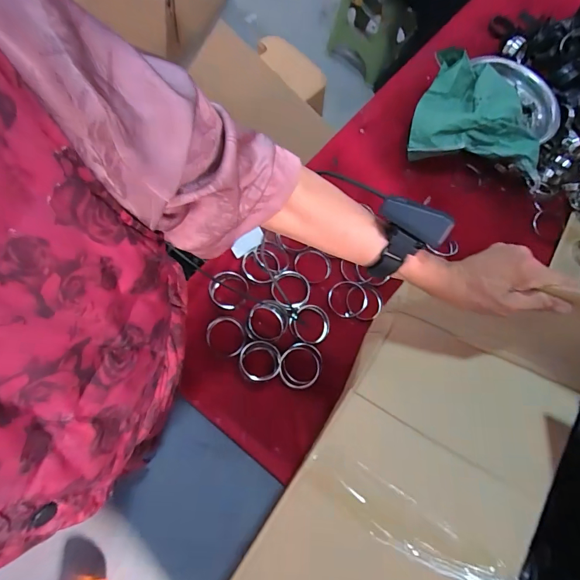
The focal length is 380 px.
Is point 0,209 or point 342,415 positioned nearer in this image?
point 0,209

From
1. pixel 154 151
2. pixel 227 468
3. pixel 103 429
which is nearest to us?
pixel 154 151

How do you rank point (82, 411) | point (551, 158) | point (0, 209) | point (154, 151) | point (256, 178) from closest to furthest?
point (0, 209) < point (154, 151) < point (82, 411) < point (256, 178) < point (551, 158)

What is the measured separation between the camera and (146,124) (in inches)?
8.24

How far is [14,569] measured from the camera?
1.847ft

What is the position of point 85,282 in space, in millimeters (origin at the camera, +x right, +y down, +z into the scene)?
(-106, -4, 197)

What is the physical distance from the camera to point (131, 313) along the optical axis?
0.239 meters

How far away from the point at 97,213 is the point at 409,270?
32.1cm

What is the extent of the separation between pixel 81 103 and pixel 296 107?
1126 mm

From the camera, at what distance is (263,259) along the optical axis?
0.735m

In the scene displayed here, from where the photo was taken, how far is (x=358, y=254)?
1.341 feet

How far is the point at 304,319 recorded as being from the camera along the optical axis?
712 mm

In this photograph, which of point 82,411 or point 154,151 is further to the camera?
point 82,411

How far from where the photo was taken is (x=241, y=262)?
2.398 ft

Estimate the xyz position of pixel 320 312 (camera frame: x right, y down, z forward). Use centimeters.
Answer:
(5.7, 4.2, 72.0)

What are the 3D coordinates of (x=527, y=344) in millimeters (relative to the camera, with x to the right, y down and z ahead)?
(281, 65, 452)

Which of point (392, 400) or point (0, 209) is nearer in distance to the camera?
point (0, 209)

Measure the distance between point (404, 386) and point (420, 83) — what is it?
726mm

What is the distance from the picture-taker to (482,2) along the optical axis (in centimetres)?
103.4

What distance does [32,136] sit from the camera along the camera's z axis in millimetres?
160

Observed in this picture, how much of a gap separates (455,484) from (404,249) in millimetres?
265

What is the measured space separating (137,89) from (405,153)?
77.8cm

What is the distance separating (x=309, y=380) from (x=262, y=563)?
0.313 meters
